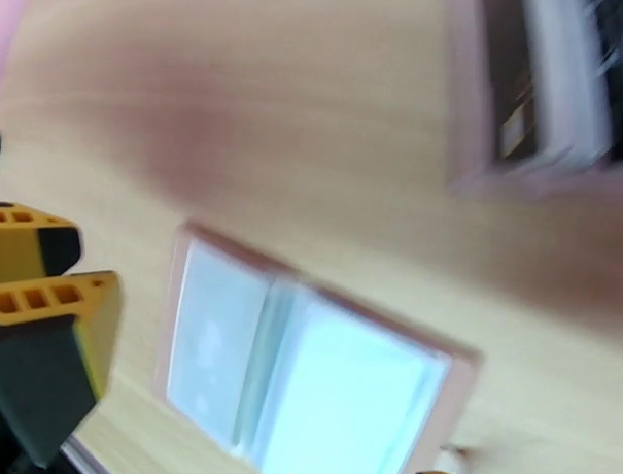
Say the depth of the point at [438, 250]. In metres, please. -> ~0.160m
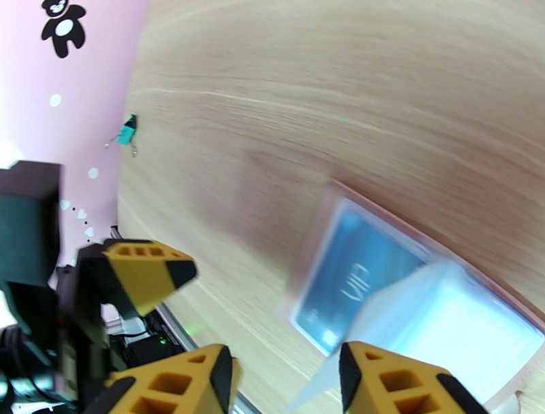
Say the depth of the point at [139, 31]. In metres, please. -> ~0.390m
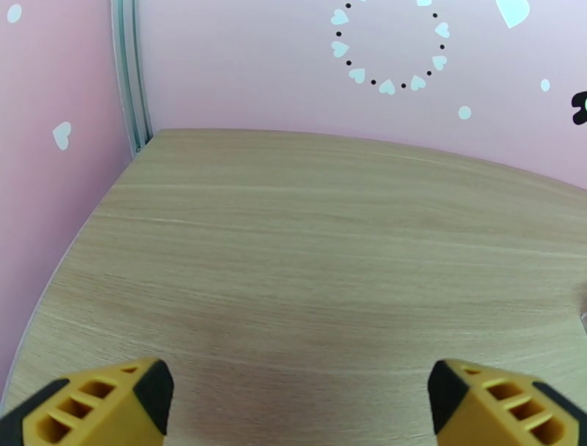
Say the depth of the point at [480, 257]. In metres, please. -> ~0.267m
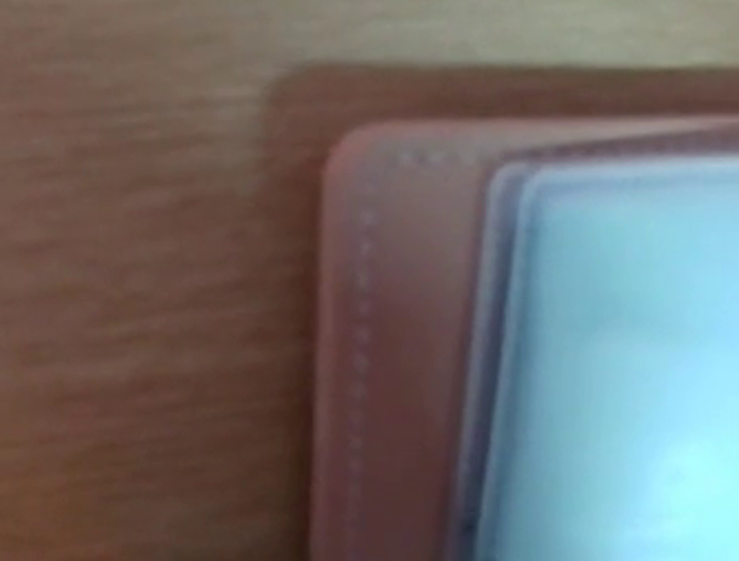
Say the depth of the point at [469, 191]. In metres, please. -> ~0.091m
